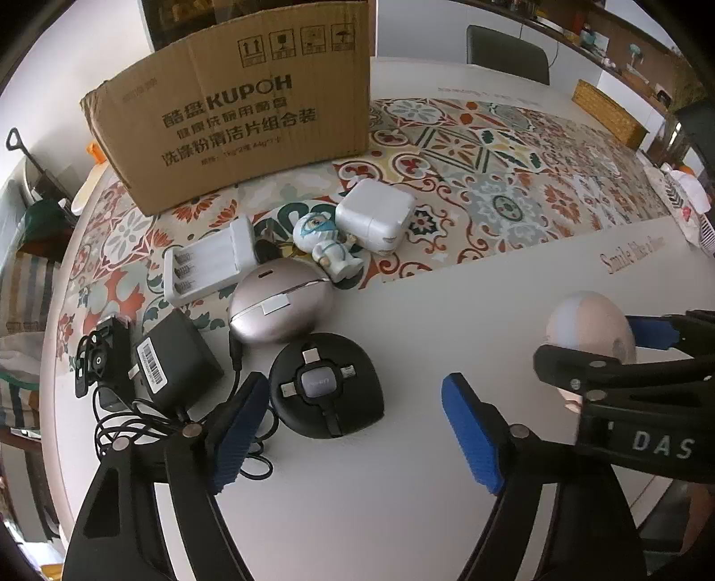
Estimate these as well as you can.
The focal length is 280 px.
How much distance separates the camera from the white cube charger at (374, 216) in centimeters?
approximately 16.4 cm
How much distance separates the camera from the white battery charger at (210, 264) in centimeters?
approximately 17.9 cm
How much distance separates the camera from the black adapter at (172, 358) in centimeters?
approximately 12.4 cm
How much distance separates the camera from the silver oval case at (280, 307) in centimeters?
approximately 13.8 cm
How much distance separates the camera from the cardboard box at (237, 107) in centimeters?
approximately 15.6 cm
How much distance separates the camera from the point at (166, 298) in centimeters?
approximately 16.0 cm
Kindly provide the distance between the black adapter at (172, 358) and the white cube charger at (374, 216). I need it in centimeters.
approximately 14.6 cm
